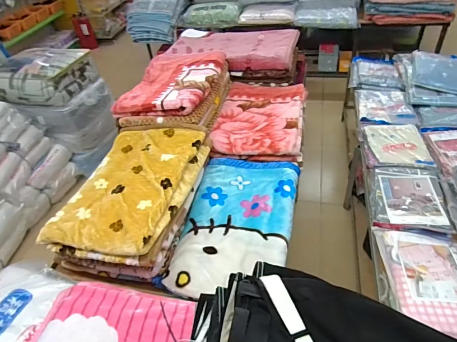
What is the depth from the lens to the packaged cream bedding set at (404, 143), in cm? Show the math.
Opposite edges: (366, 158), (432, 158)
Real size across the view ~ 31.8 cm
Apparent size = 432 - 366 = 66 px
Focal length ~ 330 px
Depth = focal length * real size / apparent size = 330 * 31.8 / 66 = 159.0 cm
